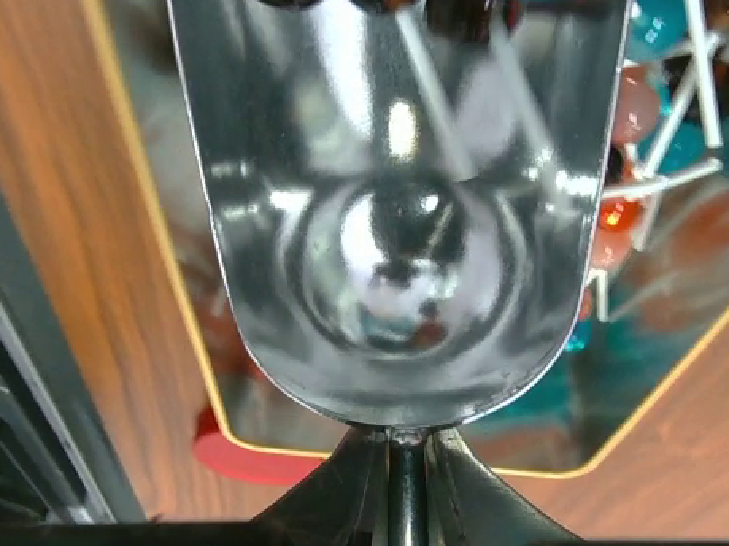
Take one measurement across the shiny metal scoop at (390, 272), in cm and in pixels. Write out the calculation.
Physical span ≈ 6.8 cm
Endpoints: (387, 425), (396, 15)
Span in pixels = sqrt((396 - 387)^2 + (425 - 15)^2) = 410 px
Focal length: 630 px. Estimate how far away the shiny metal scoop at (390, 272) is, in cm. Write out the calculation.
Depth = focal length * physical span / span in pixels = 630 * 6.8 / 410 = 10.4 cm
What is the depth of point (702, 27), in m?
0.12
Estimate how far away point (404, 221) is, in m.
0.11
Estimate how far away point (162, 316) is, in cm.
22.7
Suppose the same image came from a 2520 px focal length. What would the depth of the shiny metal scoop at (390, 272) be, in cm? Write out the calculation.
Depth = focal length * physical span / span in pixels = 2520 * 6.8 / 410 = 41.8 cm
